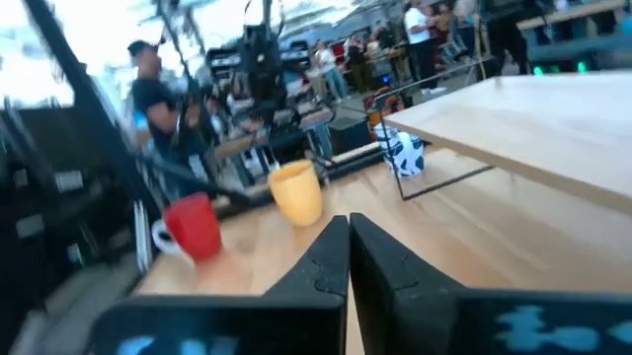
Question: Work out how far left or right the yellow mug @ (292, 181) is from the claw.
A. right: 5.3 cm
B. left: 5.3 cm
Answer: B. left: 5.3 cm

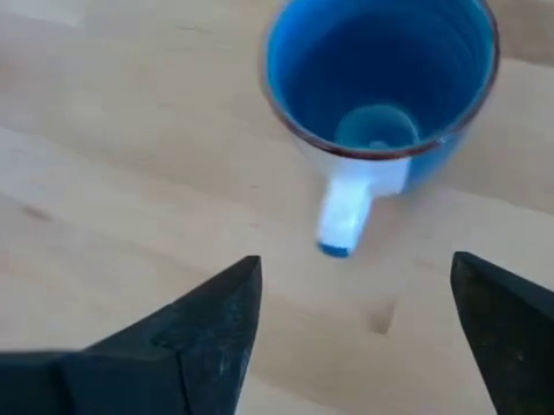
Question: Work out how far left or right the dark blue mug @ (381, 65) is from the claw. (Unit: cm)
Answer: Right: 1.9 cm

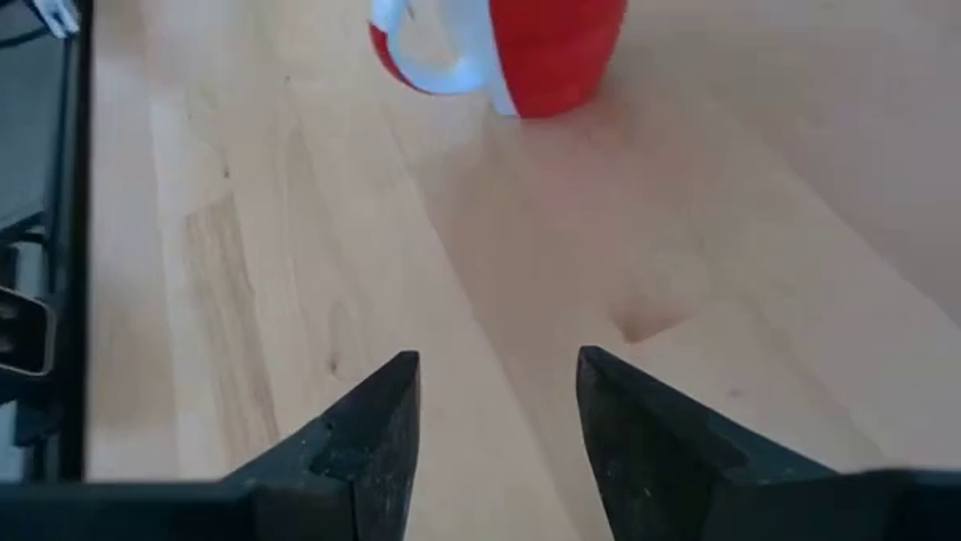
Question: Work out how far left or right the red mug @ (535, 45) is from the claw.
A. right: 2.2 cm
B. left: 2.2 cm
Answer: A. right: 2.2 cm

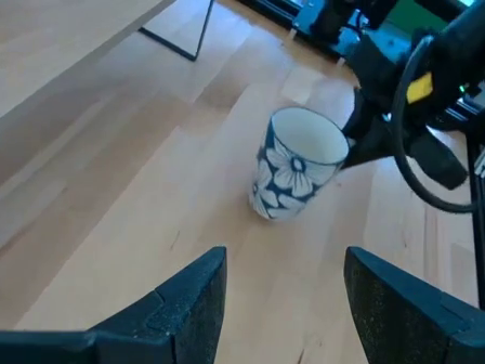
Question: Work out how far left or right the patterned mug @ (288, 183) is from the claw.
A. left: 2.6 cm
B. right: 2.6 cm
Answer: B. right: 2.6 cm

